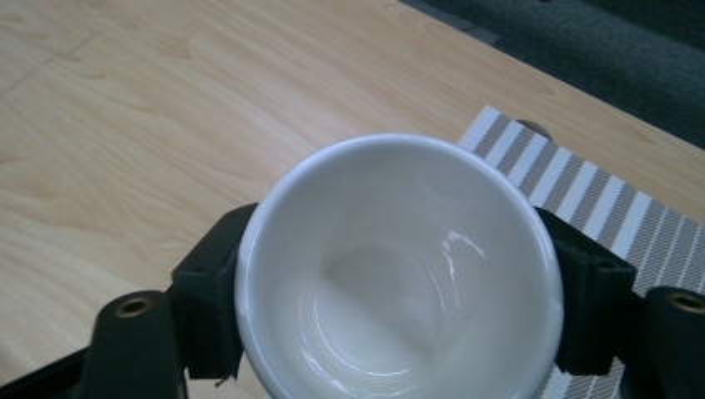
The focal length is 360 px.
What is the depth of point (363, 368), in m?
0.09
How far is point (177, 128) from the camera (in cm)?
30.4
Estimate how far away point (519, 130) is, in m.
0.31
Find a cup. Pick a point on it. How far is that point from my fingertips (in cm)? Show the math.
Where the fingertips would meet: pixel (380, 220), depth ≈ 11.2 cm
Cup: pixel (399, 268), depth ≈ 9.4 cm
Forward = object depth − fingertip depth = 9.4 − 11.2 = -1.8 cm
Right of the fingertips ≈ 0.4 cm
Down from the fingertips ≈ 1.2 cm
Straight-line distance = √(forward² + right² + down²) = √((-1.8)² + 0.4² + 1.2²) = 2.2 cm
